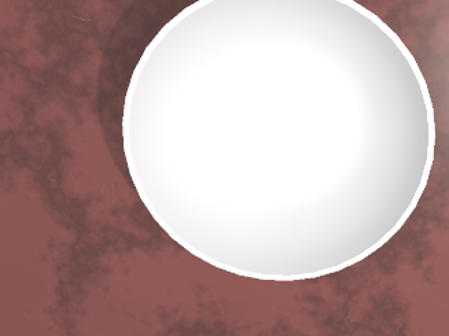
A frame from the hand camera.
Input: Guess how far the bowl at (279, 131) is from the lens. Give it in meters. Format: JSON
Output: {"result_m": 0.374}
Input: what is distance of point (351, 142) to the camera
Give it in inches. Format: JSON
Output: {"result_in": 14.6}
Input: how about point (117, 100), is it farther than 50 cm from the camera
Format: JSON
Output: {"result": false}
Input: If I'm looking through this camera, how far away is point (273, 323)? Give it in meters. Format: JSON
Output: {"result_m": 0.418}
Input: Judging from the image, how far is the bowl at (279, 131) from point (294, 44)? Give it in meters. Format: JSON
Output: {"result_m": 0.048}
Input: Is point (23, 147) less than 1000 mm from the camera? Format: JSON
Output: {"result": true}
